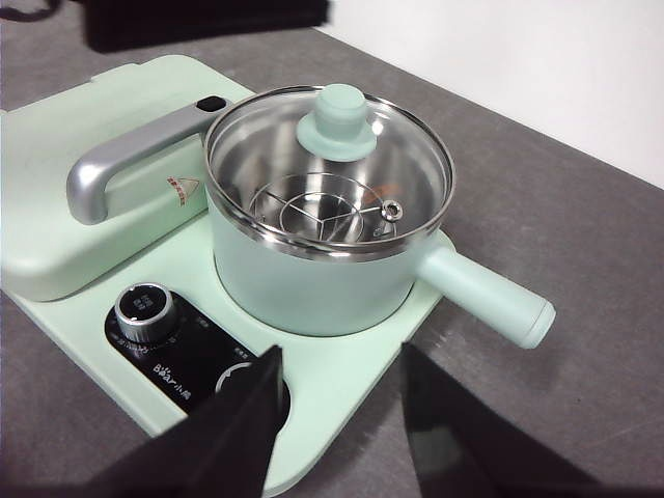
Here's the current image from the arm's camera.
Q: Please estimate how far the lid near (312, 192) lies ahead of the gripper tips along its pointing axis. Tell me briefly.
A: Around 23.3 centimetres forward.
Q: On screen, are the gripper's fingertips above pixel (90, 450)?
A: Yes.
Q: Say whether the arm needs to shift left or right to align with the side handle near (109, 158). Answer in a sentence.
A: I'm going with left.
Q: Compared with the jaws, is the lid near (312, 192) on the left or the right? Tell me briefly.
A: Hmm, left.
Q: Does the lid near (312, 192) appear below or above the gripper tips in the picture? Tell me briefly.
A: The lid near (312, 192) appears above the gripper tips in the picture.
